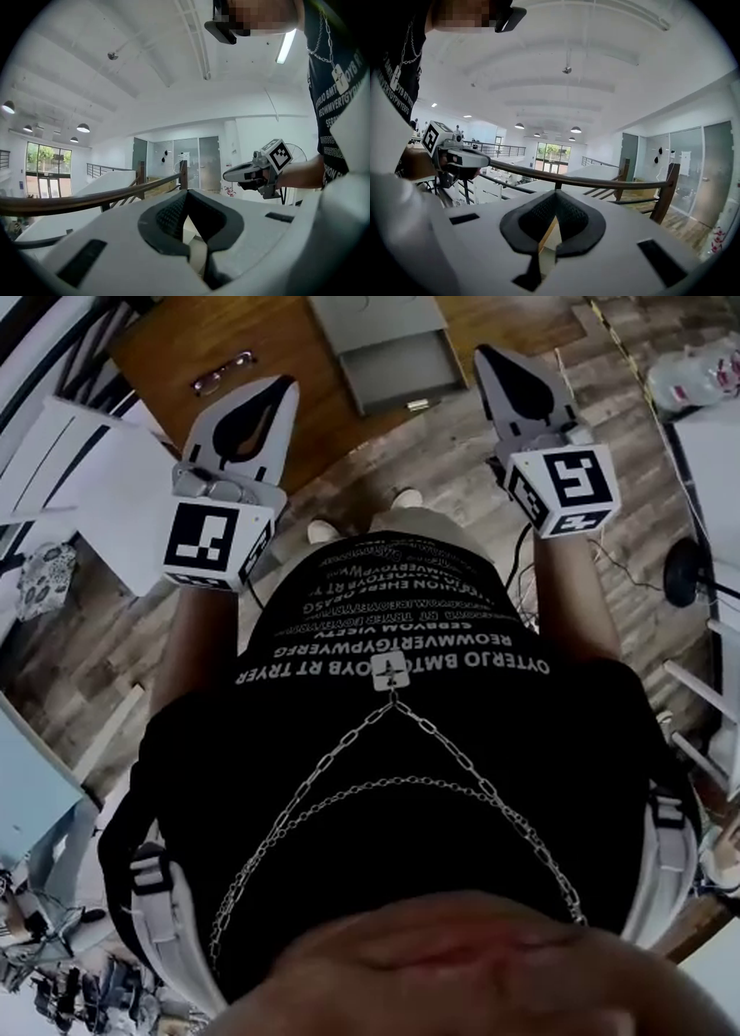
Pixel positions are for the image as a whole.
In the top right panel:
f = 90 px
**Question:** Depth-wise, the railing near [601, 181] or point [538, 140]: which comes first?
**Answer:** railing near [601, 181]

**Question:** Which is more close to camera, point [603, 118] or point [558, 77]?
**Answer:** point [558, 77]

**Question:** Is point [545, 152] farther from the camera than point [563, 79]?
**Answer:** yes

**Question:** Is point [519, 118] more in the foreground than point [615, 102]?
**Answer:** no

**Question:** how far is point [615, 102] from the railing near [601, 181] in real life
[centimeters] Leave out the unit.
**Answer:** 337

